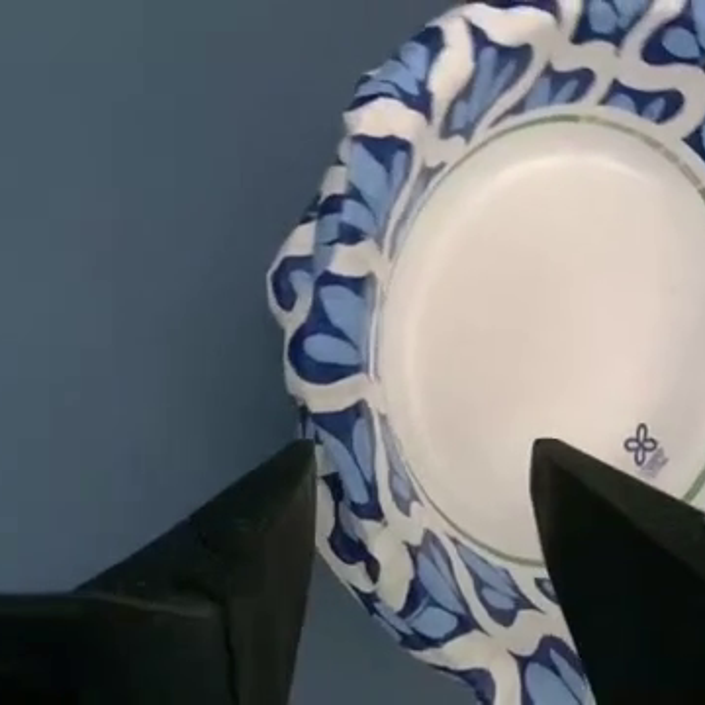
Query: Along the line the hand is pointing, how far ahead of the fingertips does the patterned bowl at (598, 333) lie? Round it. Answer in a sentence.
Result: To be level with the patterned bowl at (598, 333), the gripper must still advance 8cm.
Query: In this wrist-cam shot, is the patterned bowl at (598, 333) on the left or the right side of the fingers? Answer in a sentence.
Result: To bring the tool in line with the patterned bowl at (598, 333), nudge it right.
